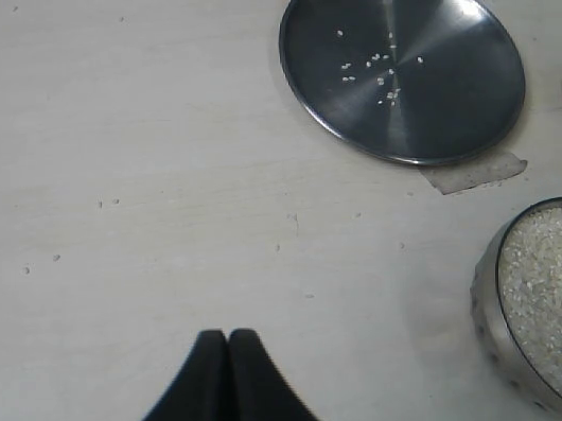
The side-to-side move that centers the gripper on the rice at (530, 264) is 186 mm to the right.
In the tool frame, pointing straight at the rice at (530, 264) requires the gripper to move down.
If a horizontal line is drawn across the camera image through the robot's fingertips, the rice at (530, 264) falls above it.
